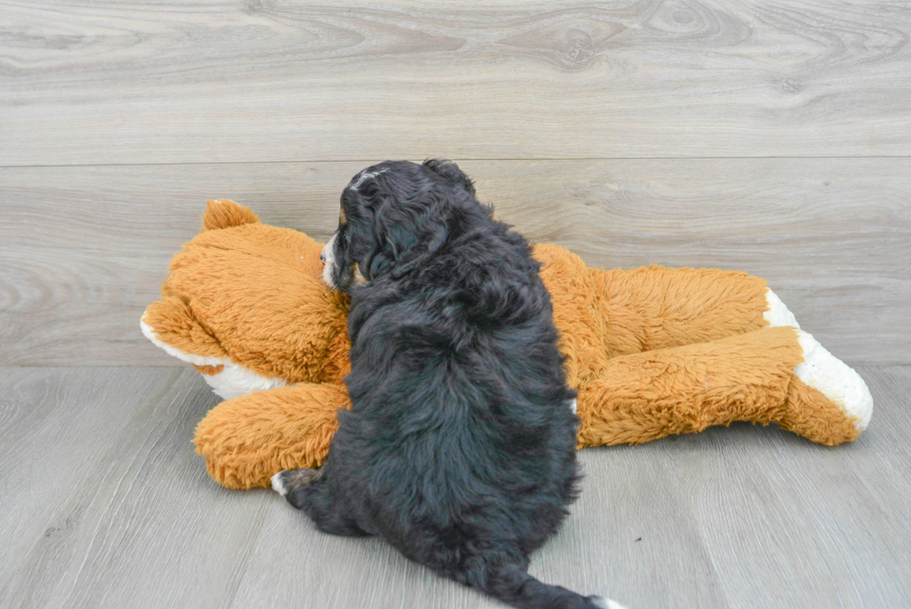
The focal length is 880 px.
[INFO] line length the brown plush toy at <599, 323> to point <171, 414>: 449 millimeters
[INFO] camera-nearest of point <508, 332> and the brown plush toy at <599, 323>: Point <508, 332>
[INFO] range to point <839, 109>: 881 millimeters
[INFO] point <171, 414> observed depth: 919 millimeters
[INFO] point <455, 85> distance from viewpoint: 876 millimeters
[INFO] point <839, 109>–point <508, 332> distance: 441 millimeters
